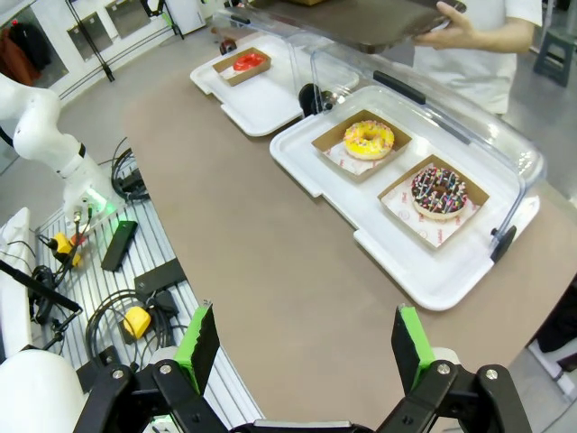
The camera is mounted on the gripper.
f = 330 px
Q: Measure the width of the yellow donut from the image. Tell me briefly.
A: The yellow donut: about 93 mm.
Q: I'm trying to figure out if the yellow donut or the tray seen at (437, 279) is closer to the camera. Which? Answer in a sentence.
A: Pretty sure it's the tray.
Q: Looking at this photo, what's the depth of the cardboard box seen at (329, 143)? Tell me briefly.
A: 620 mm, roughly.
